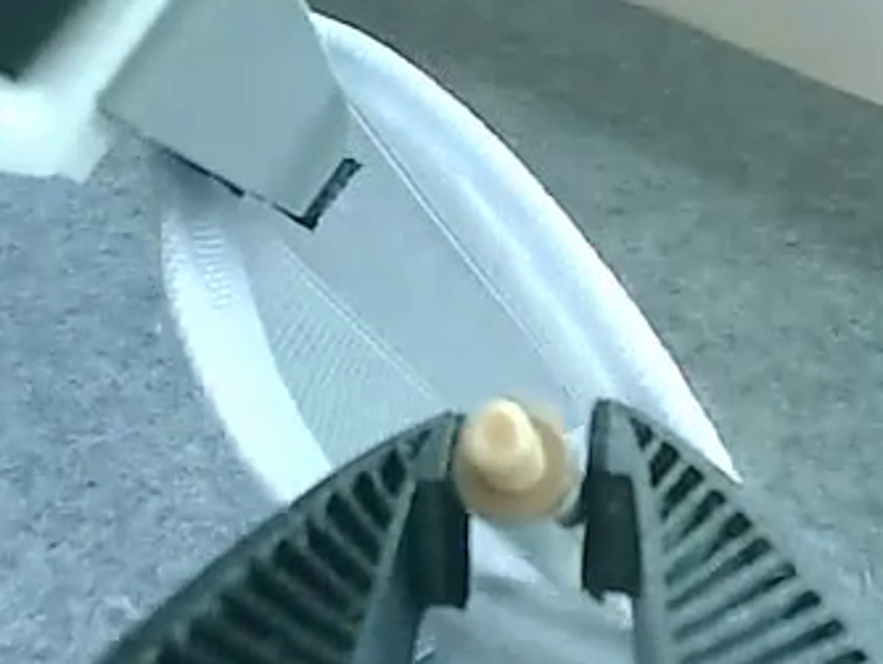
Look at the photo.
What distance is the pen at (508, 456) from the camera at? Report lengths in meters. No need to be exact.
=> About 0.12 meters
